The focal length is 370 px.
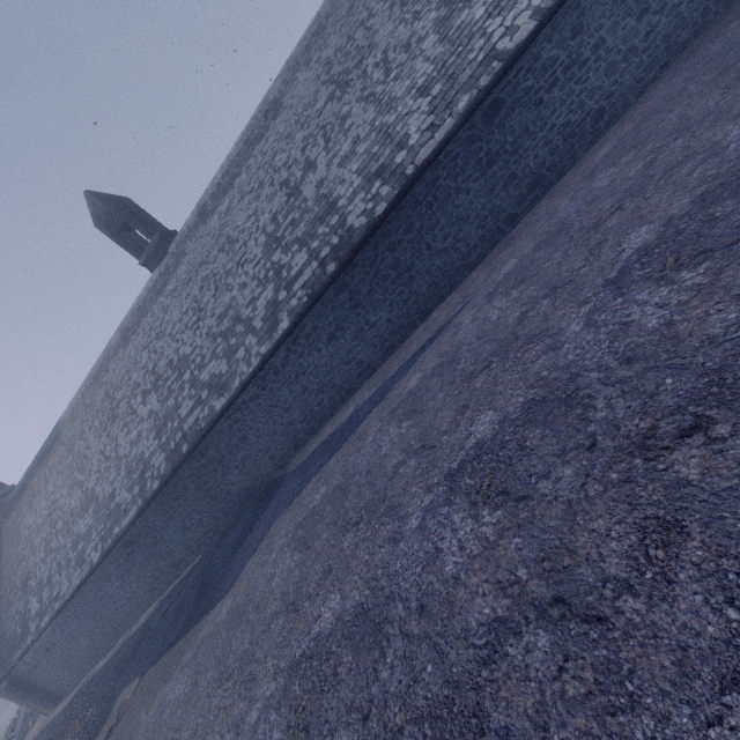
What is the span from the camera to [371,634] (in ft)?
13.7

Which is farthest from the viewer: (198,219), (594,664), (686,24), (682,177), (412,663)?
(198,219)

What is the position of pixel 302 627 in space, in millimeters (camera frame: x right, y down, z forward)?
(-983, 3740, 5379)

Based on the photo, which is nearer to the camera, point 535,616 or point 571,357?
point 535,616

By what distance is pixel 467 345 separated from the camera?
7266mm

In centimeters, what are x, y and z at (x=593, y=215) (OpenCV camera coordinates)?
(398, -275, 659)

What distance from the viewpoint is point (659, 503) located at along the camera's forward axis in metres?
2.70

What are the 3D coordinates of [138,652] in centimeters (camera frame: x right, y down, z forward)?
(-761, 928, 1215)

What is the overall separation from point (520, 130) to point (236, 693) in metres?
12.6

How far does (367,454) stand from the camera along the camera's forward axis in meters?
7.68

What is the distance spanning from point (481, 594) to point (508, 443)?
1705mm

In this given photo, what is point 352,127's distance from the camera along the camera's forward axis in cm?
1094

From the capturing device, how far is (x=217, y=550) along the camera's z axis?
12586 mm

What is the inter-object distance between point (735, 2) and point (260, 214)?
42.3 feet

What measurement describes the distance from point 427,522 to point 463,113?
9070 millimetres

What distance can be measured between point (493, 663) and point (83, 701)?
17042mm

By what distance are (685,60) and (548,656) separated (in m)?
11.6

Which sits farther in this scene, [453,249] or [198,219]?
[198,219]

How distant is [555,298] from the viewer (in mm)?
5758

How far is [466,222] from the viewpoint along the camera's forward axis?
981 cm

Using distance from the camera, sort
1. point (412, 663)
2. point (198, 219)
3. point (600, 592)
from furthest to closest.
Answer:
point (198, 219) → point (412, 663) → point (600, 592)

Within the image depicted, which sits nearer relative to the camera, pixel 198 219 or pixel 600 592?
pixel 600 592

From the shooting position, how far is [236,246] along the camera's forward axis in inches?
534
